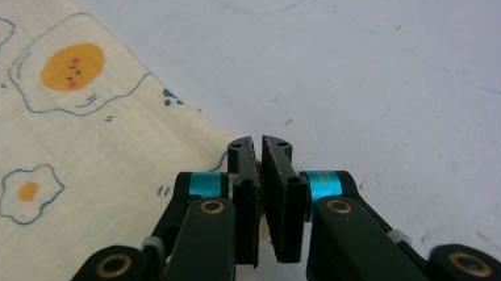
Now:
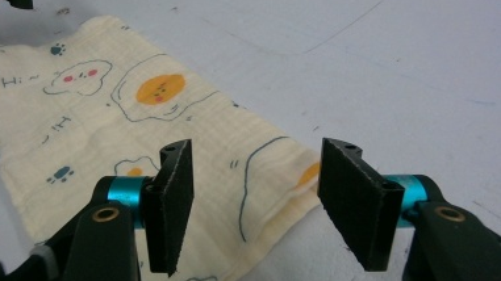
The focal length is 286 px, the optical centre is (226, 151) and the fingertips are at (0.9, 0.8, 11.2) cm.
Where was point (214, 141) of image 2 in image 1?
[139, 153]
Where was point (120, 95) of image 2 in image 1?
[20, 72]
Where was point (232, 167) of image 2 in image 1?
[160, 194]
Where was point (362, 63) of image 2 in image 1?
[353, 29]
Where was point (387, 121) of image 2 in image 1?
[379, 114]
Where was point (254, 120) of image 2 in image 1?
[196, 123]
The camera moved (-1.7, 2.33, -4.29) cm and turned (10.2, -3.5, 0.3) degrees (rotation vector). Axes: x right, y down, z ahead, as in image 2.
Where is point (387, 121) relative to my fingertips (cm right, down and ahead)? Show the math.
Same point in image 1: (379, 114)
Lens distortion: small
Without the rotation = (379, 114) rotated by (-10.2, 3.5, -0.3) degrees = (401, 164)
Disparity in y = 164 - 121 = 43 px
Pixels from centre = 164 - 151 = 13 px
Depth = (focal length · move down - pixels from centre · move ahead) / disparity = (286 · 2.33 - 13 · (-4.29)) / 43 = (666.38 - (-55.77)) / 43 = 722.15 / 43 = 16.8 cm
Right of the camera = (x - centre x) · depth / focal length = (387 - 226) · 16.8 / 286 = 9.5 cm
Down from the camera = (y - centre y) · depth / focal length = (121 - 151) · 16.8 / 286 = -1.8 cm
Offset = (right, down, depth) - fingertips = (9.5, -1.8, 16.8) - (0.9, 0.8, 11.2) = (8.6, -2.6, 5.6) cm
Between the fingers? no
